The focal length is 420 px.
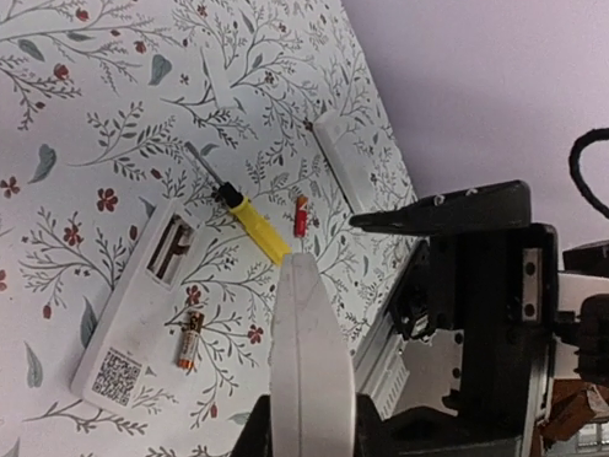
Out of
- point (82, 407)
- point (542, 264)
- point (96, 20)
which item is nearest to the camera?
point (542, 264)

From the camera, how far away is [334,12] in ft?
1.98

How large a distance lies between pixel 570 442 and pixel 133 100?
5307 mm

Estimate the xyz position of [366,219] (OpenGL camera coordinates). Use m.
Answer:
(0.023, 0.003, -0.158)

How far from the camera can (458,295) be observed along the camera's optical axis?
206mm

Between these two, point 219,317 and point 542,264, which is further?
point 219,317

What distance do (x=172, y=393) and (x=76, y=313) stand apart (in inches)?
3.55

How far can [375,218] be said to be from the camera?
157 mm

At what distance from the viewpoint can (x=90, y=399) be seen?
20.3 cm

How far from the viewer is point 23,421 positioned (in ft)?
0.60

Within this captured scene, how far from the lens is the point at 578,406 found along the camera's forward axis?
3448 millimetres

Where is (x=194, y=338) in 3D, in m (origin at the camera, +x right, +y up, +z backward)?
(-0.080, -0.080, -0.291)

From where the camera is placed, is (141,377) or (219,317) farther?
(219,317)

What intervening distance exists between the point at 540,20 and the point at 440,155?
1.003ft

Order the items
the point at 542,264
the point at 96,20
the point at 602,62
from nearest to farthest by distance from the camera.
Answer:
the point at 542,264 → the point at 96,20 → the point at 602,62

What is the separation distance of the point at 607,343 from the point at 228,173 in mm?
308

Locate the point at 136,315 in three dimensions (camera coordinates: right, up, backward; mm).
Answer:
(-103, -54, -240)

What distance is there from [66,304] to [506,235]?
24.8 cm

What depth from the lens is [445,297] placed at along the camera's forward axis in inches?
8.22

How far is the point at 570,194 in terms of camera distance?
2.119 ft

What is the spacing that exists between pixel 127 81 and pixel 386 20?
539 mm

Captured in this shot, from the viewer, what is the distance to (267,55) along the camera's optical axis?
1.421 feet

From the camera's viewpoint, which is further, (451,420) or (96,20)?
(96,20)
